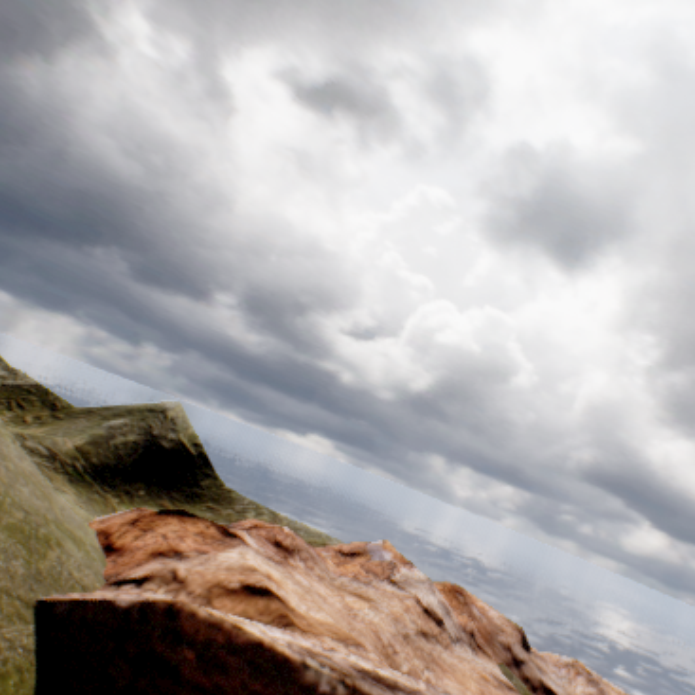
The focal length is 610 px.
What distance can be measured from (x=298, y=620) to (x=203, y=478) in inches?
774

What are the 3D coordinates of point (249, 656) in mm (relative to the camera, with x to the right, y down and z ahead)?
(-1714, 5821, 11767)

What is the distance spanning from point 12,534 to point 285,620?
567 cm

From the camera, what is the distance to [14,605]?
463 inches

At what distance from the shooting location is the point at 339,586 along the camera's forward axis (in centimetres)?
1996

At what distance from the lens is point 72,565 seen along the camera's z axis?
14.0 metres

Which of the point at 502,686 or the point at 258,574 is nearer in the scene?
the point at 258,574

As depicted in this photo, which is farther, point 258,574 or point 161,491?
point 161,491

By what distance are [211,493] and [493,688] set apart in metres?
17.2

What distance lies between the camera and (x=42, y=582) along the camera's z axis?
12.8m

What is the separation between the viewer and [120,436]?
31775mm

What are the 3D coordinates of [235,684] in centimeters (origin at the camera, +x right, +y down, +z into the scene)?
(-189, 612, 1138)

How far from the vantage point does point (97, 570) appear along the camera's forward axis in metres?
15.0

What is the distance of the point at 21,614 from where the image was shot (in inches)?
463

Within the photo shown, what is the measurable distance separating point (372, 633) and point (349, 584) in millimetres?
2990

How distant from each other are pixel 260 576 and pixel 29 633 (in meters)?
4.75

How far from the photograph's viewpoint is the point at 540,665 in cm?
2957

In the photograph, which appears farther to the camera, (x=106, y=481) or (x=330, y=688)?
(x=106, y=481)

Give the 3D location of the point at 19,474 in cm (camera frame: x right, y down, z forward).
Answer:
(-722, 293, 1502)

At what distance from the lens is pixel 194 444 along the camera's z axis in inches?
1333

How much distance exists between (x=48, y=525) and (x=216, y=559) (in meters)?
3.88

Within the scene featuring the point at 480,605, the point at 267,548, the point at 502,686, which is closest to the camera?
the point at 267,548

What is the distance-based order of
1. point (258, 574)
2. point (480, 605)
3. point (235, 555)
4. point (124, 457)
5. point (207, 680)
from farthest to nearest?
point (124, 457)
point (480, 605)
point (235, 555)
point (258, 574)
point (207, 680)
